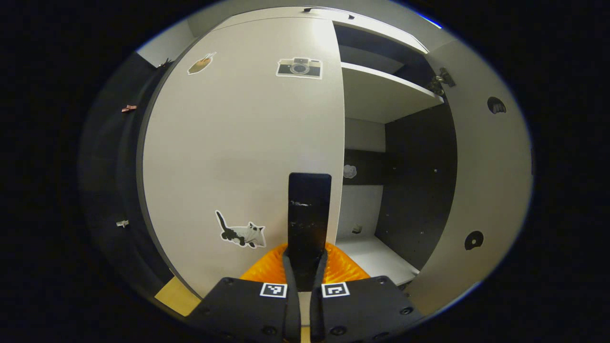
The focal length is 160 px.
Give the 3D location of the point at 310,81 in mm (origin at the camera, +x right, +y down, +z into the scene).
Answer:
(7, -110, 133)

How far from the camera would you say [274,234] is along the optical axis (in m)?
0.142

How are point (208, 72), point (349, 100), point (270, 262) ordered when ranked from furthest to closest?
1. point (349, 100)
2. point (208, 72)
3. point (270, 262)

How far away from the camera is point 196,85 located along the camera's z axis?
0.402ft

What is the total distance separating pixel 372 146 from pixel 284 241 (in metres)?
0.425

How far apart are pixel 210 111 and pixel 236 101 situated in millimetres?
32

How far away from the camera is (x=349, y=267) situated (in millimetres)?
88

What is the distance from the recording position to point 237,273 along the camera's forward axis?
0.144 meters

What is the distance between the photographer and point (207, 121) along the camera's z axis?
129mm

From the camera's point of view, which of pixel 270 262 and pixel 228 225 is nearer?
pixel 270 262

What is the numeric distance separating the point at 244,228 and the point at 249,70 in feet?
0.651

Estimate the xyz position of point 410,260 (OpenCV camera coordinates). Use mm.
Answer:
(276, 255, 261)

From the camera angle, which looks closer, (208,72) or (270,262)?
(270,262)

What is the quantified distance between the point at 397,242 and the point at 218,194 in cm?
45.8

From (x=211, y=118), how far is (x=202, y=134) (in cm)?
2.2

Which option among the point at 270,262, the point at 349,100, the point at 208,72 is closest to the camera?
the point at 270,262

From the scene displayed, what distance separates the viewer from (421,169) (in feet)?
0.933

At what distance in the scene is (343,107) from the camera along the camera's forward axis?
137 millimetres

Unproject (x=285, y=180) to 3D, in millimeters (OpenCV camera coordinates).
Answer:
(-17, 7, 139)

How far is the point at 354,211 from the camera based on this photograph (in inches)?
18.18

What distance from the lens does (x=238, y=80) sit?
0.419 ft

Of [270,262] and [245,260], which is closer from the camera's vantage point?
[270,262]

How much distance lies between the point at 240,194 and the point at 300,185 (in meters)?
0.067
